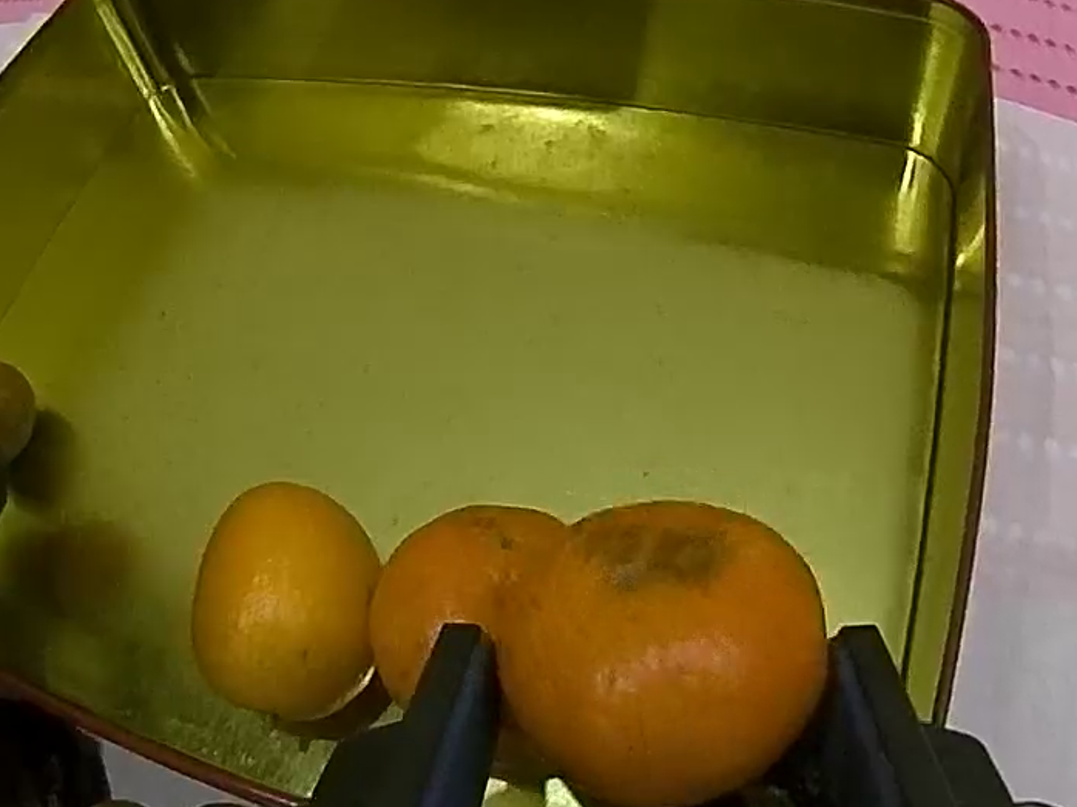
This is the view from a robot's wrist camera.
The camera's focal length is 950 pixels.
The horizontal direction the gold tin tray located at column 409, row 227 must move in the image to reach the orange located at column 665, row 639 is right.
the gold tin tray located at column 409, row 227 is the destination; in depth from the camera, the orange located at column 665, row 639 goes farther
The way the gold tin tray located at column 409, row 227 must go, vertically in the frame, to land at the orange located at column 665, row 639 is down.
